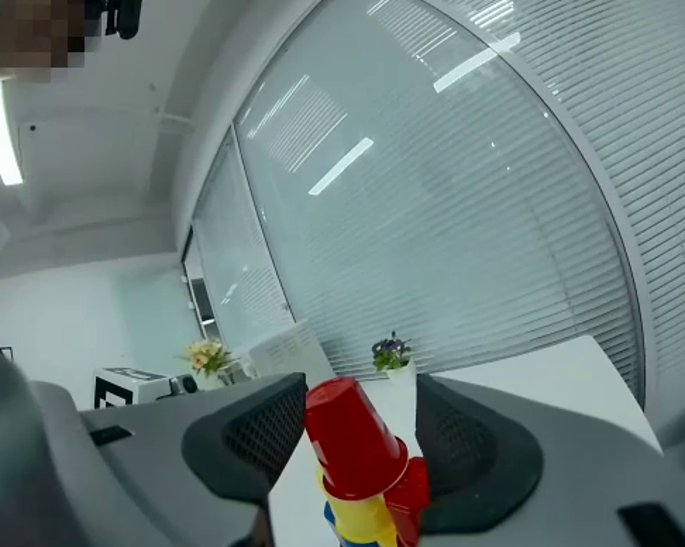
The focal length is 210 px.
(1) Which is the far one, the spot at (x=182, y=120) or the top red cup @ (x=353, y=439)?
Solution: spot at (x=182, y=120)
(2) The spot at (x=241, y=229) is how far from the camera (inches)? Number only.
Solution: 45
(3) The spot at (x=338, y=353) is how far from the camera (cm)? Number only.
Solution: 81
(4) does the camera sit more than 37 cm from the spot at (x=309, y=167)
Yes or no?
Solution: yes
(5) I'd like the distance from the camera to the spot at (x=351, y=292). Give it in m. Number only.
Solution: 0.72
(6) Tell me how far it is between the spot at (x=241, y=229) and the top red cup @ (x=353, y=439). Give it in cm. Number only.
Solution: 123
